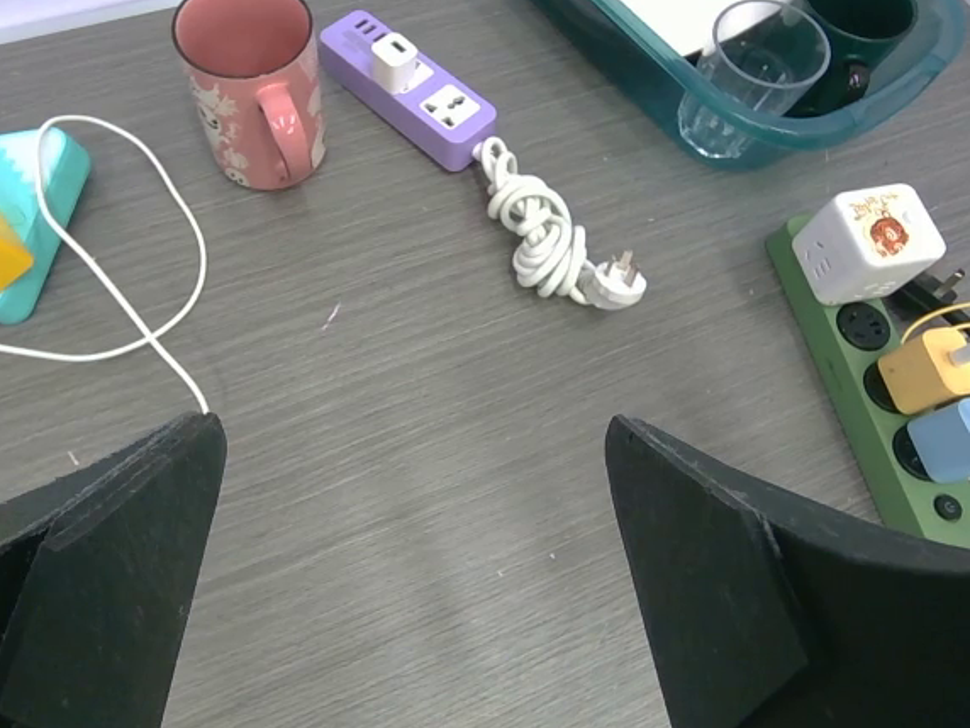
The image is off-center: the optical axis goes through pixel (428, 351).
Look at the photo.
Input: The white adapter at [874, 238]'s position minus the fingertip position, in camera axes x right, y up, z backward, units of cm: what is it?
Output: (27.8, 8.8, -25.7)
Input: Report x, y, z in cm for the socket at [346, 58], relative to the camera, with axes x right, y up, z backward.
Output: (-6.4, 22.7, -51.3)
